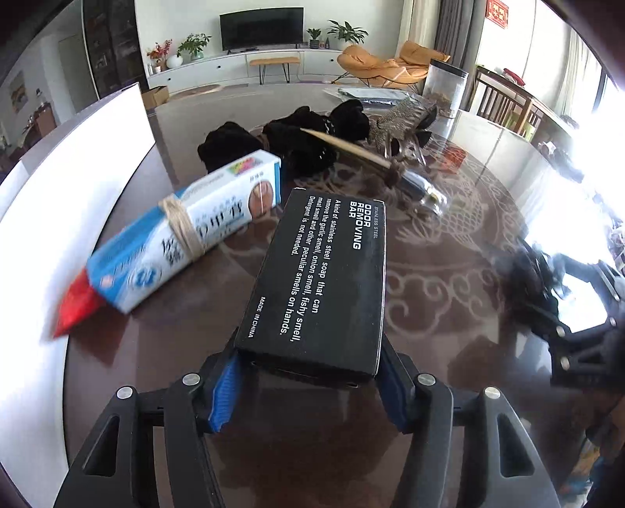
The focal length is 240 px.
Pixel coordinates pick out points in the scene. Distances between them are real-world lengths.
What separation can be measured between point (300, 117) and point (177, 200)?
0.156 m

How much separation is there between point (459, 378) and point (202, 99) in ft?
1.937

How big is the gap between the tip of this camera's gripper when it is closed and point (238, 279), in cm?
5.8

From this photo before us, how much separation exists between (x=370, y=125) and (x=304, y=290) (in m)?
0.214

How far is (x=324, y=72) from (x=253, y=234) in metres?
2.772

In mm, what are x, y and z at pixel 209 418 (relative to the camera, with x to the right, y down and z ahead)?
(-30, 46, 60)

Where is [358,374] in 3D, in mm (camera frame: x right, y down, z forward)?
(20, 38, 82)

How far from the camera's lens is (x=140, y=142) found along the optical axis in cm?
22.3

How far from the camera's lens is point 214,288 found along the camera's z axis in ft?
0.491

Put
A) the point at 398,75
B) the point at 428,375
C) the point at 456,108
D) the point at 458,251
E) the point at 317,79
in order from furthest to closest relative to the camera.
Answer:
the point at 317,79, the point at 398,75, the point at 456,108, the point at 458,251, the point at 428,375

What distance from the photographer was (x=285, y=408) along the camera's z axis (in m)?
0.113

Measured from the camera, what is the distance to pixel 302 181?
0.208 metres

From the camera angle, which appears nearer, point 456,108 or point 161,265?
point 161,265

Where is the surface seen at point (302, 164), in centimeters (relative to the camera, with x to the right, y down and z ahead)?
(-0.3, -9.2, 19.2)

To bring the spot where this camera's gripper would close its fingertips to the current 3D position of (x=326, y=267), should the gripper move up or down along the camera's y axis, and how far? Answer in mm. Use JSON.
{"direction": "up", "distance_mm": 37}

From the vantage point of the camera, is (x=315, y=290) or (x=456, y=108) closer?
(x=315, y=290)

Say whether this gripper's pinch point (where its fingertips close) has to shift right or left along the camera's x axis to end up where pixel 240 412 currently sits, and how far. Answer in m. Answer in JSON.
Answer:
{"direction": "left", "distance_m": 0.035}

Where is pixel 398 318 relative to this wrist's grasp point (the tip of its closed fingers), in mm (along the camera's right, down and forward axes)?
(58, -5, 11)

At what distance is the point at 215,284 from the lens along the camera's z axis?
0.151m

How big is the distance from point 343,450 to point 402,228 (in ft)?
0.537

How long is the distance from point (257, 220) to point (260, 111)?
0.246 metres

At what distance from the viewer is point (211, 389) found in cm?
7.1

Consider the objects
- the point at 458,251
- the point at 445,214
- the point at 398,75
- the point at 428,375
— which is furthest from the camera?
the point at 398,75

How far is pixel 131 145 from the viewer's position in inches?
7.98

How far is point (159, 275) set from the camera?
137mm

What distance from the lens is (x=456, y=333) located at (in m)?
0.135

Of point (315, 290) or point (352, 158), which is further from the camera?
point (352, 158)
